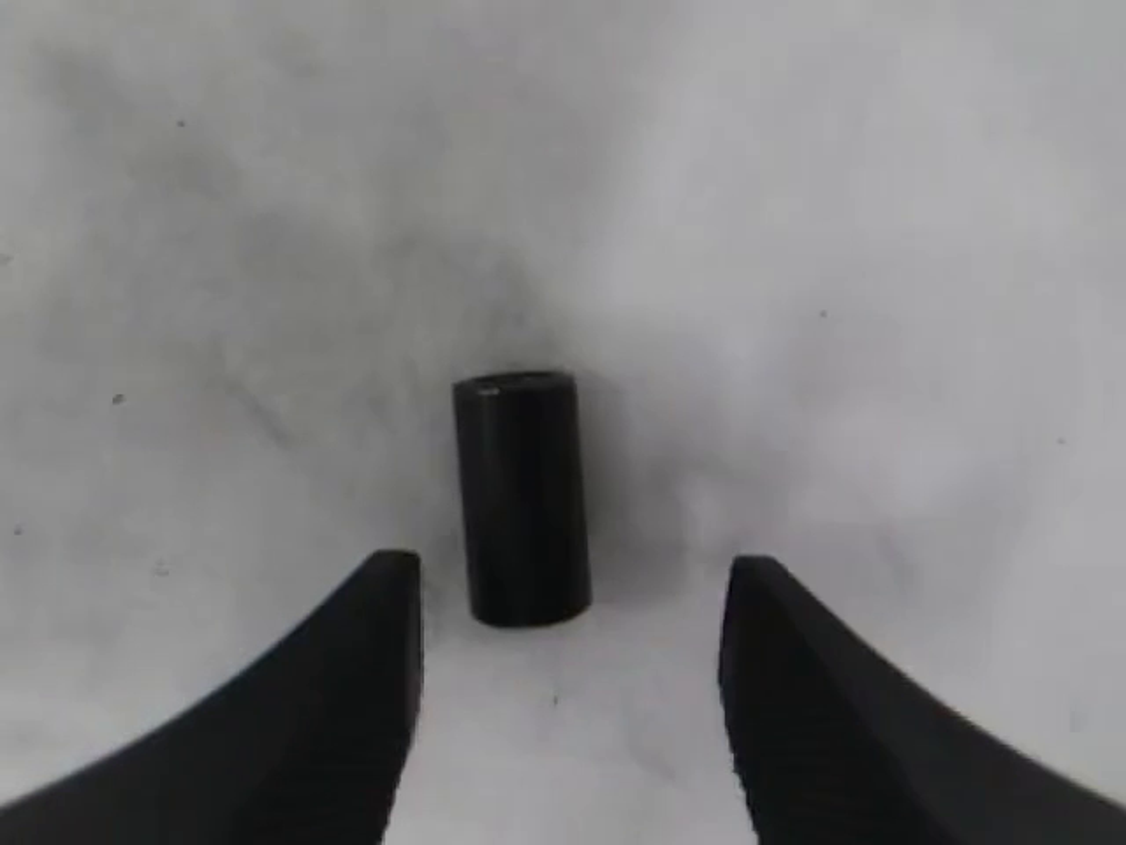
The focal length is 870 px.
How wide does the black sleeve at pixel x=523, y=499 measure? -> About 17 mm across.
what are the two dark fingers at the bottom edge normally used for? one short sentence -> They are used to grasp and hold objects.
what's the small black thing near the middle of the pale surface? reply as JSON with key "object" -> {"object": "short black cylinder"}
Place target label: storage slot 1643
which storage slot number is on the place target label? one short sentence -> The place target is storage slot 1643.
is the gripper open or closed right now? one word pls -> Open
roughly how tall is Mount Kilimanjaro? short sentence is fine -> Mount Kilimanjaro is about 5,895 metres tall.
